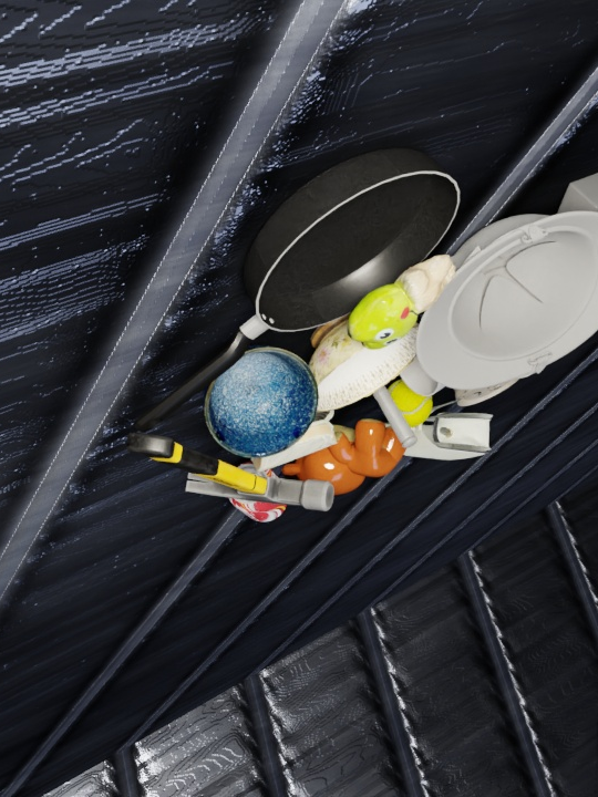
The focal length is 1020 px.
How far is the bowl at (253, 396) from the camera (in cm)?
100.4
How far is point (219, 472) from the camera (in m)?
1.032
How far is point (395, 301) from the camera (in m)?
0.926
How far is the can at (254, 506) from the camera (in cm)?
130.4
